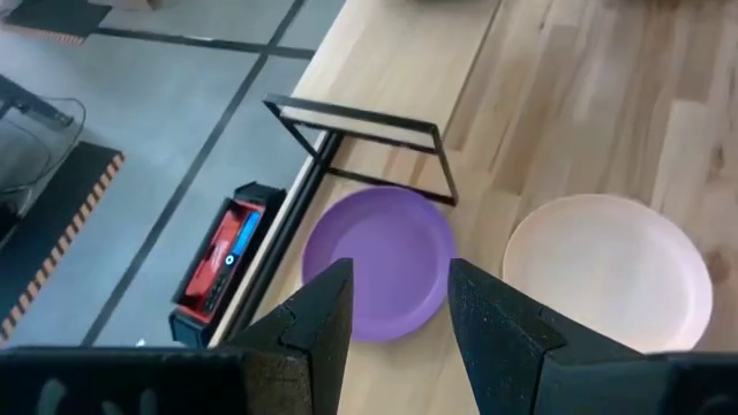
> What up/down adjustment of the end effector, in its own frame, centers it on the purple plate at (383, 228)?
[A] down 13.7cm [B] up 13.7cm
[A]
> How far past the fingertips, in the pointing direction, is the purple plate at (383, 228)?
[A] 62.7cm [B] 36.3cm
[B]
